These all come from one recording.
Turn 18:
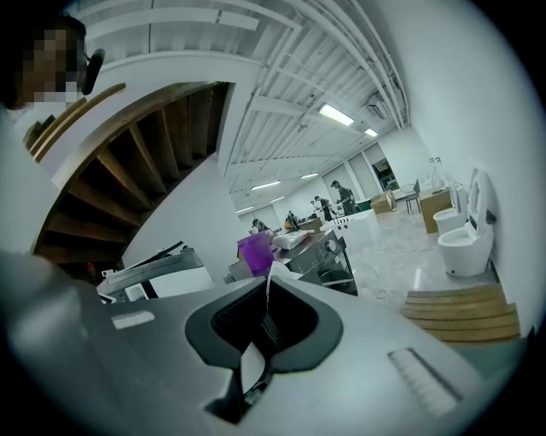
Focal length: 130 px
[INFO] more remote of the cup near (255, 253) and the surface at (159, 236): The surface at (159, 236).
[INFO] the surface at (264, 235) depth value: 0.6 m.
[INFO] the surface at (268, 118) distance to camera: 1.8 m.
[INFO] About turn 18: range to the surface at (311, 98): 1.6 m.
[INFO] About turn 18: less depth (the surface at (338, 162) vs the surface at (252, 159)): The surface at (252, 159).
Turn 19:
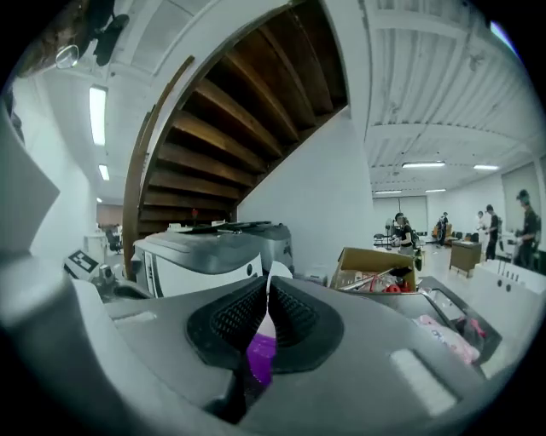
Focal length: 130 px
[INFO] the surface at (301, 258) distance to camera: 1.5 m.
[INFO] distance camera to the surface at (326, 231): 1.4 m.
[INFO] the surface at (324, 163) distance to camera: 1.4 m.
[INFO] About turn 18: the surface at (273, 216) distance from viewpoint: 5.4 m.
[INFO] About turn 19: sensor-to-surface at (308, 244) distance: 1.5 m.
